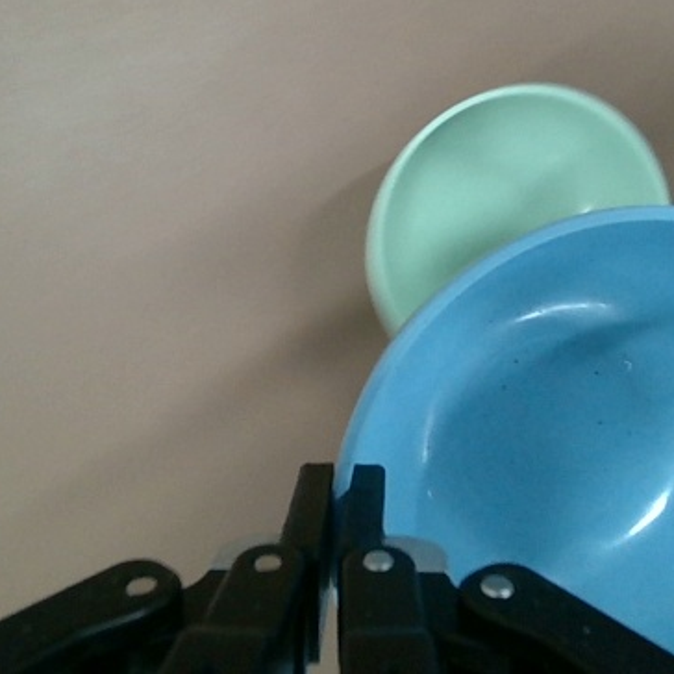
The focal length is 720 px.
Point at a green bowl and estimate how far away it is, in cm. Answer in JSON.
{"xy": [521, 156], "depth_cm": 33.5}
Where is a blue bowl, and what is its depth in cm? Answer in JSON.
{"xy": [649, 410], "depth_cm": 19.8}
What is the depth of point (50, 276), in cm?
33.6
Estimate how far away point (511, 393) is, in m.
0.19
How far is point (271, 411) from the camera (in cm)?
36.4
